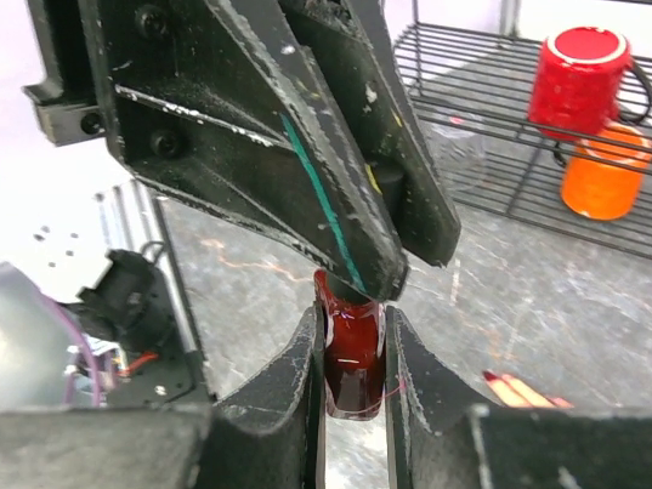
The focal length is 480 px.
**Question:** To pass between the red mug at <584, 61> and the dark red bottle at <356, 360> without going around either, which side of the red mug at <584, 61> should the fingers skim past, right or left?
[a] left [b] right
**Answer:** [a] left

**Question:** Coming at the red mug at <584, 61> from the same side as the dark red bottle at <356, 360>: is that the left or right in the camera image?
[a] right [b] left
**Answer:** [b] left

**Question:** Imagine walking toward the camera from a point far beyond both objects along its line of sight. Which would you reach first, the dark red bottle at <356, 360> or the red mug at <584, 61>?
[a] the red mug [b] the dark red bottle
**Answer:** [a] the red mug

